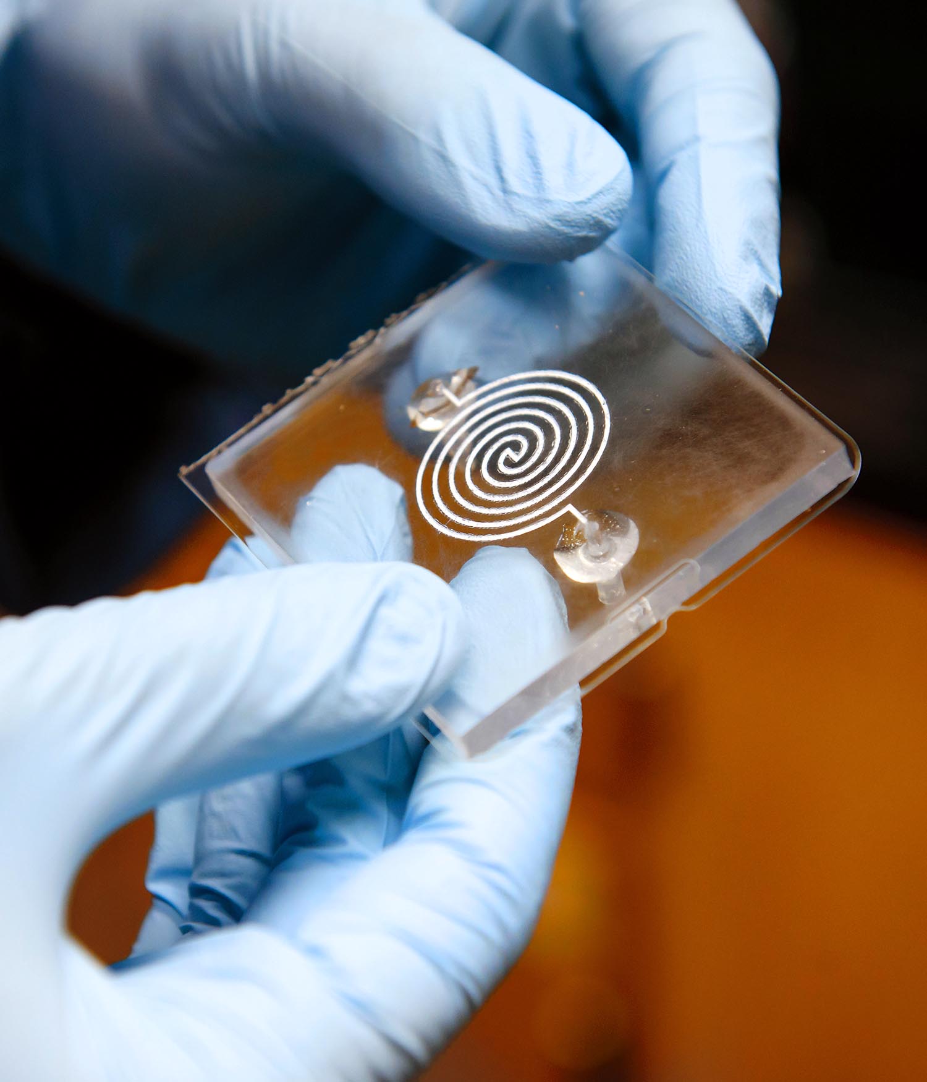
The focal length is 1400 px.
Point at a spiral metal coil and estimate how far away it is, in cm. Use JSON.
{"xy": [513, 454], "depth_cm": 17.9}
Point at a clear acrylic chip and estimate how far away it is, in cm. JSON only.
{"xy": [549, 459], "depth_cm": 17.6}
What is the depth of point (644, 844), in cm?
22.4
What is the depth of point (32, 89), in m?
0.219
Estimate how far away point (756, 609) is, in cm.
24.2
